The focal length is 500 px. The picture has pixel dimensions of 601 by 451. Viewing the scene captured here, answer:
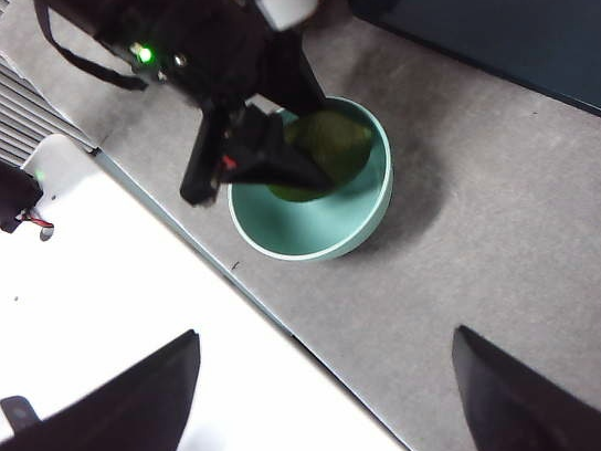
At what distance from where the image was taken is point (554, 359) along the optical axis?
287mm

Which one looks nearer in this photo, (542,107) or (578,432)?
(578,432)

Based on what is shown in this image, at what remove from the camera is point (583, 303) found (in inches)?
11.37

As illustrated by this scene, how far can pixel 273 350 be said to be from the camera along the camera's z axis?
14.43 inches

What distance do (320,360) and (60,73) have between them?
46.7 centimetres

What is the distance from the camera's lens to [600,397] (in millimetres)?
271

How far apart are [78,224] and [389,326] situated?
32.5 cm

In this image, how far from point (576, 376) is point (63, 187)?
0.483 m

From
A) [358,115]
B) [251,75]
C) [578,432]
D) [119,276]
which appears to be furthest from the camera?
[119,276]

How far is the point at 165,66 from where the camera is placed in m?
0.251

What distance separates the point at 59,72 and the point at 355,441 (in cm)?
52.5

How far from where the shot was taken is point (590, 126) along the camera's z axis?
31.9cm

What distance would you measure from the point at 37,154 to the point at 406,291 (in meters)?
0.436

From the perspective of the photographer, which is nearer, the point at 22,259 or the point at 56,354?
the point at 56,354

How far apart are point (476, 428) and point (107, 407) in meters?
0.074

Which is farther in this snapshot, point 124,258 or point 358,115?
point 124,258

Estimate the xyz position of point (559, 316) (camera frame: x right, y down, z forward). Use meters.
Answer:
(0.155, 0.055, 0.293)

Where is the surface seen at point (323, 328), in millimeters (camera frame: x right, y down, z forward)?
(16, 74, 356)

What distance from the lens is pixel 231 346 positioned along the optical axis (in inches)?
15.07

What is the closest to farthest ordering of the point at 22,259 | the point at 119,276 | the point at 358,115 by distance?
the point at 358,115 → the point at 119,276 → the point at 22,259

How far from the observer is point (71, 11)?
224 mm

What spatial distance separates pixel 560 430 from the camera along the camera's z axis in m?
0.074

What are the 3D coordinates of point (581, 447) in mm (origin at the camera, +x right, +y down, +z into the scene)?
(40, 32, 70)
